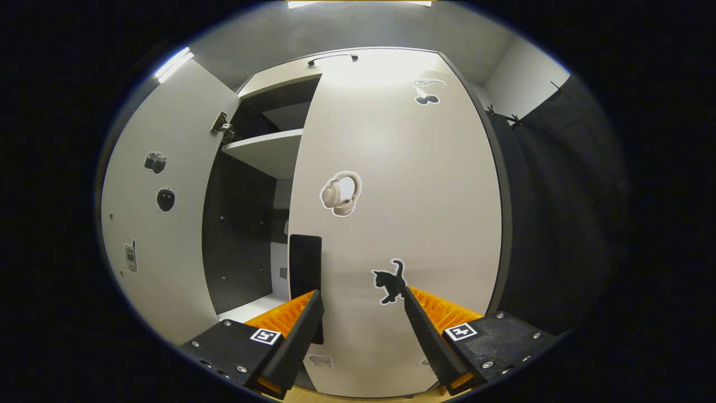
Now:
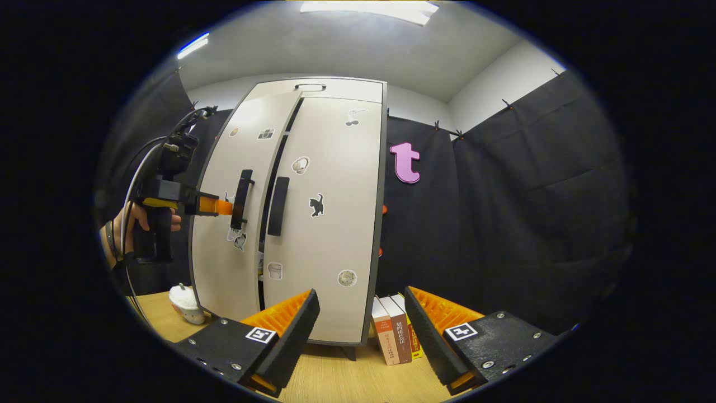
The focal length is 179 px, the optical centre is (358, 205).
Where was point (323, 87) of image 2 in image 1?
[354, 58]
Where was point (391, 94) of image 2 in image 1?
hidden
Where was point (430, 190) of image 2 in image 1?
hidden
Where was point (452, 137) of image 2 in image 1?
[510, 124]
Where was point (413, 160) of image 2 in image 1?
hidden
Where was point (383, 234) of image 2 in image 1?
hidden
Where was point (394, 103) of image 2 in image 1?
hidden
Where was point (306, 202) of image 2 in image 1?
[371, 278]
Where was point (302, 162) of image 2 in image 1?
[348, 186]
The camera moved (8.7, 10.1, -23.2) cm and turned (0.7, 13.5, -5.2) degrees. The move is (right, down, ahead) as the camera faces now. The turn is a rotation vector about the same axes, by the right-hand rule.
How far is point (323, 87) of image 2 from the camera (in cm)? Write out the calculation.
Match in image 1: (354, 58)
Lens distortion: too large to triangulate
Depth ≈ 50.4 cm
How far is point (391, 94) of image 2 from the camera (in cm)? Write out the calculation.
Match in image 1: hidden, so can't triangulate
Depth ≈ 180.9 cm
